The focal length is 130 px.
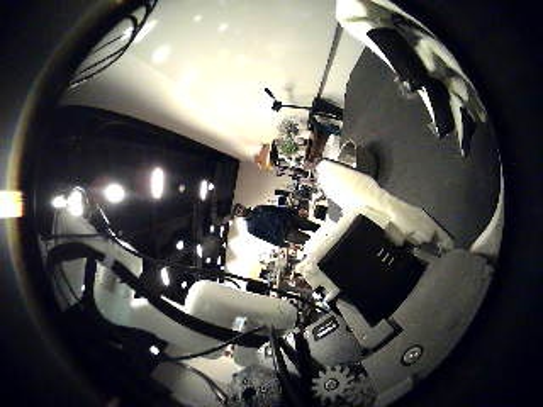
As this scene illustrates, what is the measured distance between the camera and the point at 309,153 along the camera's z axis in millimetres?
1405

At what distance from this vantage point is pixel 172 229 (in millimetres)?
3481

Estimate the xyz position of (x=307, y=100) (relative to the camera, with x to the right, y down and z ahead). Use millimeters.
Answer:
(360, -927, 968)

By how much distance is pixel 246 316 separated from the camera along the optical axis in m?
0.162

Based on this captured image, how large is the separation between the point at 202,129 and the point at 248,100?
63.95 inches

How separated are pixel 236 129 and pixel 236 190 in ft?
17.031

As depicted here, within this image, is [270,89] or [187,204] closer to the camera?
[270,89]

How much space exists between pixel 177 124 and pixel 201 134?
0.751 metres

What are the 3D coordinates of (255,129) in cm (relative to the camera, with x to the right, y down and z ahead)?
(-23.8, -121.2, 200.9)

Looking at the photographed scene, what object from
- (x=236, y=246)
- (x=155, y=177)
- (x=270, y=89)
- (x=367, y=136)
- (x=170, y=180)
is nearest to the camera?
(x=367, y=136)

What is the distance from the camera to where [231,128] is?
6.742 feet

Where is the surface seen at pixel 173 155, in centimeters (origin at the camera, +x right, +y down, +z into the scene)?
(-276.9, -131.5, 304.2)

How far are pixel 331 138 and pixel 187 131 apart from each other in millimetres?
2910

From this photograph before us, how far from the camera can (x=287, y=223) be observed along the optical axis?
176.4 centimetres

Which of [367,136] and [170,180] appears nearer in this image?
[367,136]

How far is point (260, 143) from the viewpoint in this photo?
9.252ft

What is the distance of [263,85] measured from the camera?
2.797 feet

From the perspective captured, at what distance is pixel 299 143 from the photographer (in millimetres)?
1550

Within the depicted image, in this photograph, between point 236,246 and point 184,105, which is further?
point 236,246

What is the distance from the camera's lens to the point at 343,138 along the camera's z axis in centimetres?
58.7

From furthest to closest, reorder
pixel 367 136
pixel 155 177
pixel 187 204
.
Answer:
pixel 187 204
pixel 155 177
pixel 367 136

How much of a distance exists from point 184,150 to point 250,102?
330.3 centimetres

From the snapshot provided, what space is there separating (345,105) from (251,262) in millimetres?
7081
